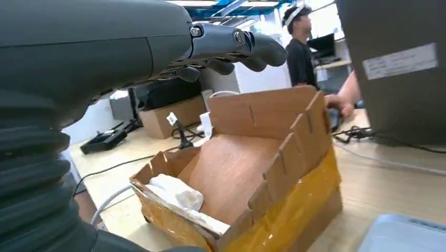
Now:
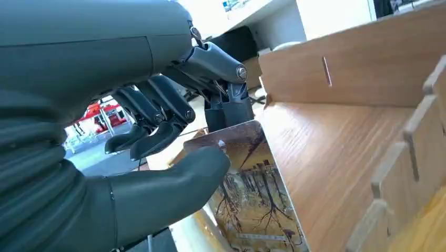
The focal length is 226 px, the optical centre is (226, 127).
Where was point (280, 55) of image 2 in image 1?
[222, 101]
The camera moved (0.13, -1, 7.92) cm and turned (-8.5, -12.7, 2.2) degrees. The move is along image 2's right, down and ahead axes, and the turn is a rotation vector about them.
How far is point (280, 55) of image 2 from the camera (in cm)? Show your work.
Match in image 1: (222, 101)
Lens distortion: small
Corrected for the turn = (222, 101) rotated by (8.5, 12.7, -2.2) degrees = (272, 64)
Shift in y = 64 − 55 = 9 px, too small to triangulate
Estimated depth ≈ 26.3 cm
